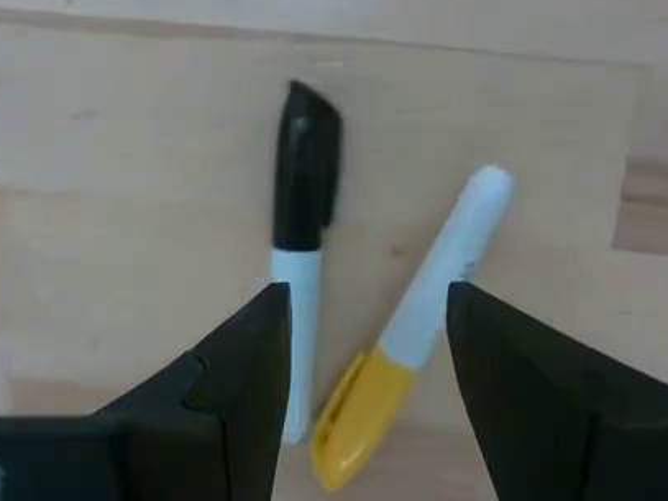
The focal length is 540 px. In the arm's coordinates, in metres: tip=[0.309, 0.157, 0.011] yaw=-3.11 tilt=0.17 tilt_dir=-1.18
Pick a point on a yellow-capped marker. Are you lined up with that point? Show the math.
Yellow-capped marker: at (422, 304)
Where the gripper would land: (366, 261)
Gap right in the picture ≈ 0.013 m
Gap up in the picture ≈ -0.007 m
Picture right, in the arm's axes = (cos(yaw), sin(yaw)) = (cos(-3.11), sin(-3.11)) = (-1.000, -0.032)
Picture up, in the arm's axes = (-sin(yaw), cos(yaw)) = (0.032, -1.000)
Move = gap right × picture right + gap up × picture up = 0.013 × (-1.000, -0.032) + (-0.007) × (0.032, -1.000) = (-0.013, 0.007) m
New position = tip + move = (0.309, 0.157) + (-0.013, 0.007) = (0.296, 0.164) m
Distance to move = √((-0.013)² + 0.007²) = 0.015 m
Lined up (within 0.02 m)? 0.015 < 0.02, so yes
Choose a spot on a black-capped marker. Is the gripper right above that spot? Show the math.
Black-capped marker: at (299, 239)
Where the gripper would land: (366, 261)
Gap right in the picture ≈ -0.016 m
Gap up in the picture ≈ 0.008 m
Picture right, in the arm's axes = (cos(yaw), sin(yaw)) = (cos(-3.11), sin(-3.11)) = (-1.000, -0.032)
Picture up, in the arm's axes = (-sin(yaw), cos(yaw)) = (0.032, -1.000)
Move = gap right × picture right + gap up × picture up = -0.016 × (-1.000, -0.032) + 0.008 × (0.032, -1.000) = (0.016, -0.007) m
New position = tip + move = (0.309, 0.157) + (0.016, -0.007) = (0.325, 0.150) m
Distance to move = √(0.016² + (-0.007)²) = 0.017 m
Lined up (within 0.02 m)? 0.017 < 0.02, so yes
